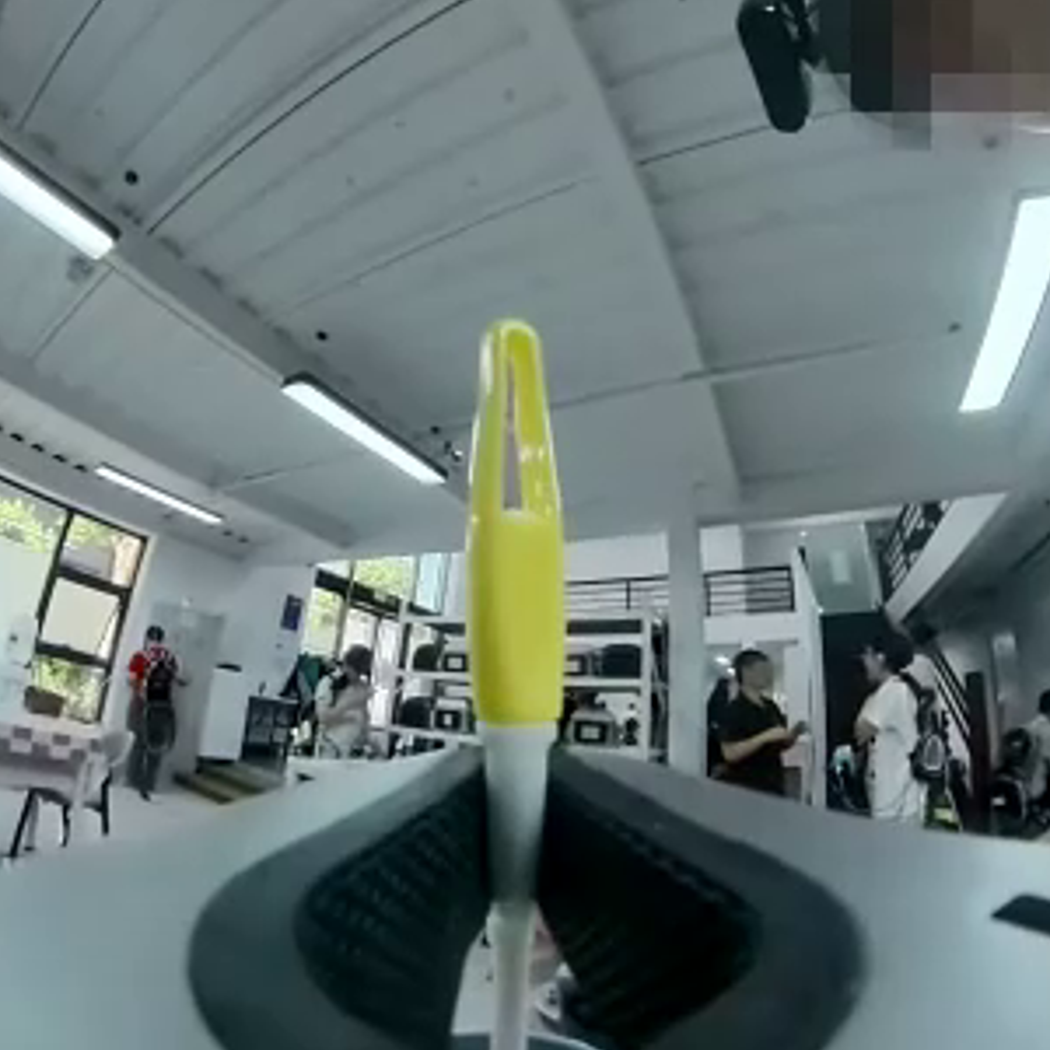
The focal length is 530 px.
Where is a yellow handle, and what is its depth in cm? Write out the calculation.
Pixel: (509, 544)
Edge pixels: (470, 523), (558, 523)
Apparent size = 558 - 470 = 88 px
Real size ≈ 1.8 cm
Depth = focal length · real size / apparent size = 530 · 1.8 / 88 = 10.8 cm
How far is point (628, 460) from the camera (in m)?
3.617
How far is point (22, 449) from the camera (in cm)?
405.9
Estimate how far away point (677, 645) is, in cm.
351.5
